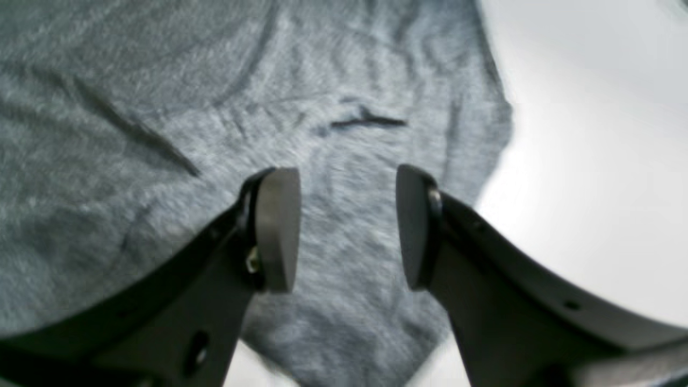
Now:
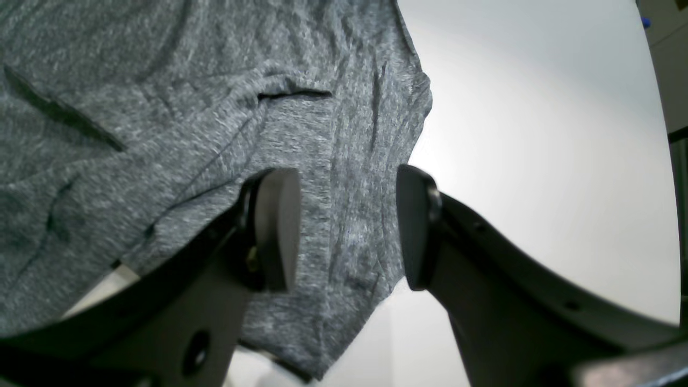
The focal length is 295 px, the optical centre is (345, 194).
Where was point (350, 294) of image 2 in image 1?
[409, 343]
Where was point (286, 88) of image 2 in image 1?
[358, 115]
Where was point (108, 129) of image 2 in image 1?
[186, 155]
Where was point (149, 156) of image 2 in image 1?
[221, 183]
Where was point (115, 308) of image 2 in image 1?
on the gripper
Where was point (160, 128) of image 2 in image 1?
[232, 153]
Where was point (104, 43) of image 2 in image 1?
[187, 66]
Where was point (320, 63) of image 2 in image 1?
[394, 88]
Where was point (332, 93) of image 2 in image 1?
[405, 122]
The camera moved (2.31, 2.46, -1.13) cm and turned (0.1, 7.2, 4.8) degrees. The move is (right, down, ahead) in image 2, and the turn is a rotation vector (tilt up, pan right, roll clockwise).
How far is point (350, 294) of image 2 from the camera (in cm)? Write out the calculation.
In image 1: (409, 343)
Lens distortion: small
With the camera's turn undone = (409, 343) rotated by (-0.1, -7.2, -4.8) degrees = (383, 336)
Disparity in y = 336 − 294 = 42 px
Pixels from centre = 336 − 194 = 142 px
Depth = (focal length × move down − pixels from centre × move ahead) / disparity = (295 × 2.46 − 142 × (-1.13)) / 42 = (725.7 − (-160.46)) / 42 = 886.16 / 42 = 21.1 cm
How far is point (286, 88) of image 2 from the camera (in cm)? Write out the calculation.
In image 1: (358, 115)
Lens distortion: small
With the camera's turn undone = (358, 115) rotated by (-0.1, -7.2, -4.8) degrees = (314, 116)
Disparity in x = 314 − 286 = 28 px
Pixels from centre = 314 − 345 = -31 px
Depth = (focal length × move right − pixels from centre × move ahead) / disparity = (295 × 2.31 − (-31) × (-1.13)) / 28 = (681.45 − 35.03) / 28 = 646.42 / 28 = 23.1 cm
